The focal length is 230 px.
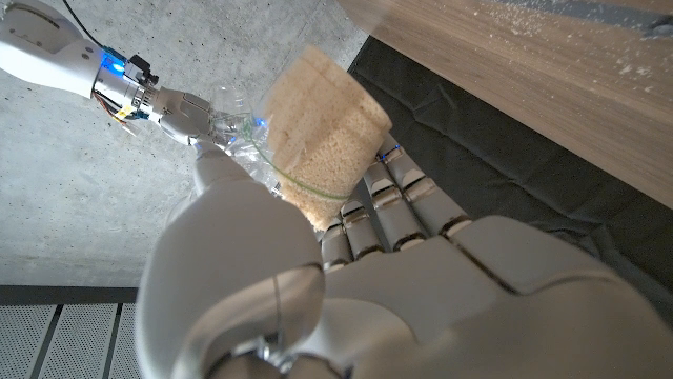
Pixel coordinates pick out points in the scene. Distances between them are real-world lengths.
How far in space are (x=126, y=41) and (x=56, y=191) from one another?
1.827ft

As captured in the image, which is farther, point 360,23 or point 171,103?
point 360,23

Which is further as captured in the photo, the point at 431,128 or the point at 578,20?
the point at 431,128

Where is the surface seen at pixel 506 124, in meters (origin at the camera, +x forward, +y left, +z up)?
(0.455, -0.340, 0.126)

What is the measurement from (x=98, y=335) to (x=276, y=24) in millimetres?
1380

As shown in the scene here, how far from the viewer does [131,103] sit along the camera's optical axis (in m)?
0.375

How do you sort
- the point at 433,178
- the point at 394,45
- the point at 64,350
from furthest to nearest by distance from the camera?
1. the point at 64,350
2. the point at 394,45
3. the point at 433,178

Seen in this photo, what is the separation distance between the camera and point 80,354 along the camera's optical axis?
950mm

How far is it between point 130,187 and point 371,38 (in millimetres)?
1043

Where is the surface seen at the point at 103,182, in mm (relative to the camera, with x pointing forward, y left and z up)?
(846, 824, 43)

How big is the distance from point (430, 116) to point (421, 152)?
9.0cm

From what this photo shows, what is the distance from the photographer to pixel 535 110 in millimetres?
355

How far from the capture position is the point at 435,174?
529 millimetres

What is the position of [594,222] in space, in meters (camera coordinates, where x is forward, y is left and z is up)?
(0.334, -0.376, -0.035)

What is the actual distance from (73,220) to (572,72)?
1.397 metres

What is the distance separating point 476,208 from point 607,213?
16.1cm

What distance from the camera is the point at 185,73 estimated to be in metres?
0.739

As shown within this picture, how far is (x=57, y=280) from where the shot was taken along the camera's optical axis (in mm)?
1012

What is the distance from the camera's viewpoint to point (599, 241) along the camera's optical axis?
32.6 centimetres

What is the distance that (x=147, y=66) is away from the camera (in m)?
0.368

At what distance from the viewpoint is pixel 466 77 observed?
1.484 feet

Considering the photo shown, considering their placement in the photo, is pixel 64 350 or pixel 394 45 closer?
pixel 394 45

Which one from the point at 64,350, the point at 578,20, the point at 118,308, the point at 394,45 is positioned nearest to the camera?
the point at 578,20
